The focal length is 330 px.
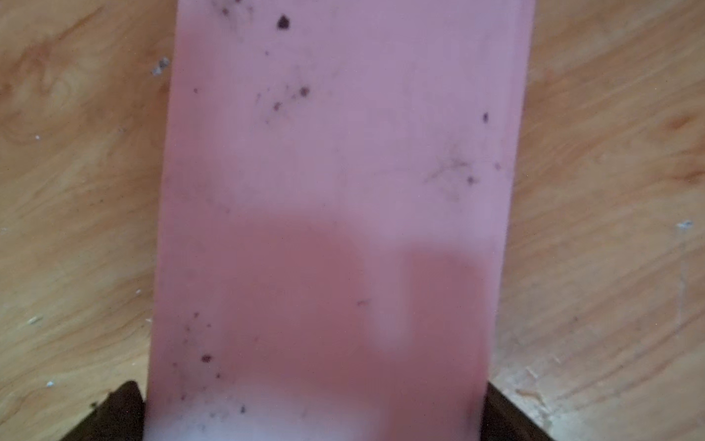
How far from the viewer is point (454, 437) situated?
84 mm

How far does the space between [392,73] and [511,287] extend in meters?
0.076

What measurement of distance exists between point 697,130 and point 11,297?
240mm

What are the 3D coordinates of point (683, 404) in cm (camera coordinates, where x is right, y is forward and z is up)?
(9.9, 12.0, -5.2)

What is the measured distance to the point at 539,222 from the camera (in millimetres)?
115

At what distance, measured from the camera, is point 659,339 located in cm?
11.8

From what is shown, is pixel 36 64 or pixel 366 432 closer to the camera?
pixel 366 432

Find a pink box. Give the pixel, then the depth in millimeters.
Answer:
(329, 149), 76 millimeters

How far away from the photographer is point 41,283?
0.370 ft

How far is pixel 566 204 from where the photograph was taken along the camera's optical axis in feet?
0.376

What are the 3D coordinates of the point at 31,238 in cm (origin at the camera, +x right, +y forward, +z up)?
(-12.3, 11.2, -0.7)

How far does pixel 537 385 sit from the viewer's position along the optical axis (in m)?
0.119

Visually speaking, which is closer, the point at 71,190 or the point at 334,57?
the point at 334,57

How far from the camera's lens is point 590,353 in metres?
0.118

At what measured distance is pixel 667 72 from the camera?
0.112 metres

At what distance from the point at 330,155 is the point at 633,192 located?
0.320ft

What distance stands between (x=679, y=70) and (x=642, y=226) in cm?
4.5
